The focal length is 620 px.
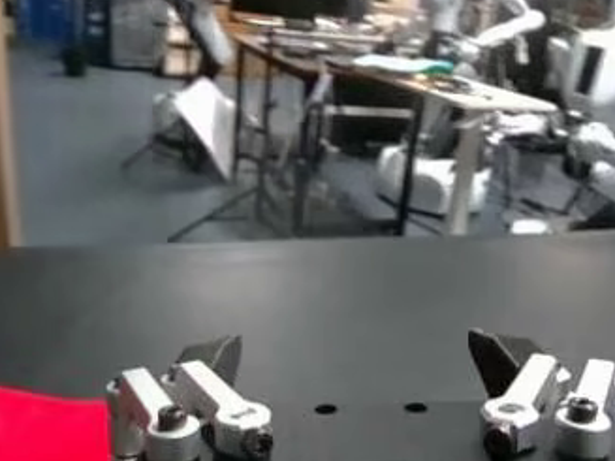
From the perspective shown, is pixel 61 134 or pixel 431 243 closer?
pixel 431 243

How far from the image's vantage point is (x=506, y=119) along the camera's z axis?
2173 millimetres

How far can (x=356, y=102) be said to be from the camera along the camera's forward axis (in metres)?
4.22

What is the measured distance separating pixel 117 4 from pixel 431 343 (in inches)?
240.94

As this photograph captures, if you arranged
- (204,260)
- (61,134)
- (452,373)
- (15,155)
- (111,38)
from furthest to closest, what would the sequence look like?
1. (111,38)
2. (61,134)
3. (15,155)
4. (204,260)
5. (452,373)

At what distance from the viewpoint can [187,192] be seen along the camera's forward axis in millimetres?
3094

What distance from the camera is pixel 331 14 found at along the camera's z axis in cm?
411.1

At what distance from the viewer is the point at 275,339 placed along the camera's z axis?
513mm

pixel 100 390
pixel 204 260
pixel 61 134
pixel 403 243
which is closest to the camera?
pixel 100 390

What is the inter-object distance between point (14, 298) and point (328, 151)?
11.715ft

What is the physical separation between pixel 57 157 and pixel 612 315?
333.2cm

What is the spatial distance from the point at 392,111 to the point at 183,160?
1468 millimetres

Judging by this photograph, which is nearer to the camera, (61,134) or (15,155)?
(15,155)

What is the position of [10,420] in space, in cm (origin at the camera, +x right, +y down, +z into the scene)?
(-18.2, 11.6, 39.2)

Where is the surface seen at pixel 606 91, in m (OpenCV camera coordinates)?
(0.982, -0.456, 1.956)

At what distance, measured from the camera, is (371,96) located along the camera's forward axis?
4.19m

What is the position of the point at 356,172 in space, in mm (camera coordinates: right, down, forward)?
(298, -353, 3705)

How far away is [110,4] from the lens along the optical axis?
6.08 metres

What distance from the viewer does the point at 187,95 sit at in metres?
3.30

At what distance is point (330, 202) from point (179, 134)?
1.14 meters

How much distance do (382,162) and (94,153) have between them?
164.9 centimetres

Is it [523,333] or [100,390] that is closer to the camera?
[100,390]

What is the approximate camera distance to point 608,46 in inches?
76.85
